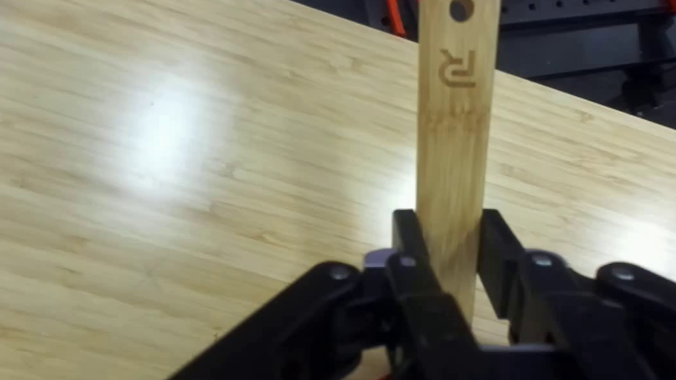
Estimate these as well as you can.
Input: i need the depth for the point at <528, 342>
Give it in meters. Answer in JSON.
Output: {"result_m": 0.119}
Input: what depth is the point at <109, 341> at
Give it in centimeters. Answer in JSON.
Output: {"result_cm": 23.4}
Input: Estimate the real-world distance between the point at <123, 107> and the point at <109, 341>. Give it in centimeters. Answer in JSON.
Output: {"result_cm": 11.8}
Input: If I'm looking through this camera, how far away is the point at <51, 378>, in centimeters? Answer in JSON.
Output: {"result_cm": 22.9}
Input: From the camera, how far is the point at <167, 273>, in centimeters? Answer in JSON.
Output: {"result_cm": 24.2}
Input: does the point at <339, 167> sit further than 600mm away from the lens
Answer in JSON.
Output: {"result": false}
